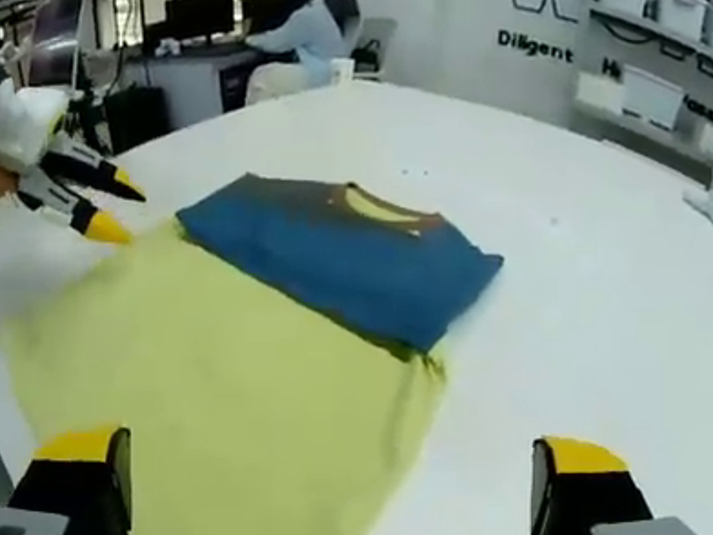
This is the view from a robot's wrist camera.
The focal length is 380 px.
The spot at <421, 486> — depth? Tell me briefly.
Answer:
0.205 m.
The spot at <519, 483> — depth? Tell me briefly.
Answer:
0.204 m.
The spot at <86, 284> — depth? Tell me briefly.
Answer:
0.323 m.
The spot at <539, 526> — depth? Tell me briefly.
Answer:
0.075 m.
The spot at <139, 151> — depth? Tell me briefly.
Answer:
0.615 m.
